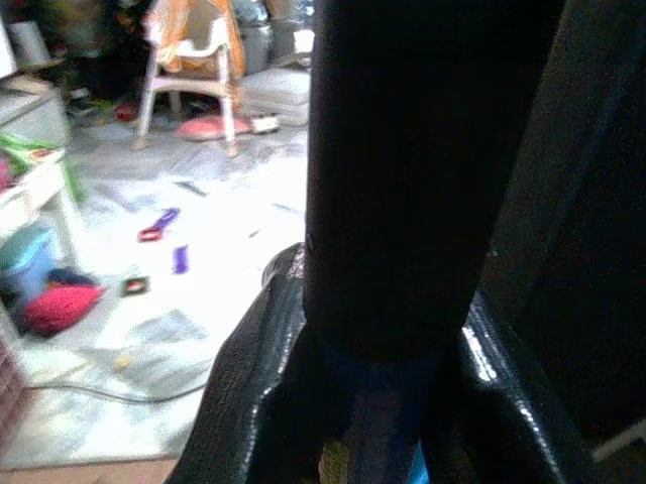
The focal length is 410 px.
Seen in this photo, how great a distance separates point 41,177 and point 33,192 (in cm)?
5.8

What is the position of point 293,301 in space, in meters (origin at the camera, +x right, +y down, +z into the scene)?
(-0.005, 0.011, 0.067)

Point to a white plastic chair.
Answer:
(191, 55)

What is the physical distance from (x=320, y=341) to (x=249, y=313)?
0.01 m

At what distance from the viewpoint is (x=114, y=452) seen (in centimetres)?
88.5

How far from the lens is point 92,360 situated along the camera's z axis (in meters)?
1.07

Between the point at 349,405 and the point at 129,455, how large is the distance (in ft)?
3.36

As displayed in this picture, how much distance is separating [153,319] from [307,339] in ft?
4.18

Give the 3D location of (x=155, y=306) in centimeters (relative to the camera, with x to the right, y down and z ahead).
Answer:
(-52.1, 21.2, 125.9)

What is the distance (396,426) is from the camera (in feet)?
0.22

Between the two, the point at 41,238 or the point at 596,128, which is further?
the point at 41,238

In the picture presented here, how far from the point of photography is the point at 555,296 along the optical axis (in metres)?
0.79

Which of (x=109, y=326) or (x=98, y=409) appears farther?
(x=109, y=326)

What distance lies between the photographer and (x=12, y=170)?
1003 millimetres

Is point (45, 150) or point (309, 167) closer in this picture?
point (309, 167)

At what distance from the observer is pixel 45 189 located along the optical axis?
1100mm

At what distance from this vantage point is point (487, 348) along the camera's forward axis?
0.198ft

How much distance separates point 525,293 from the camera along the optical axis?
790mm
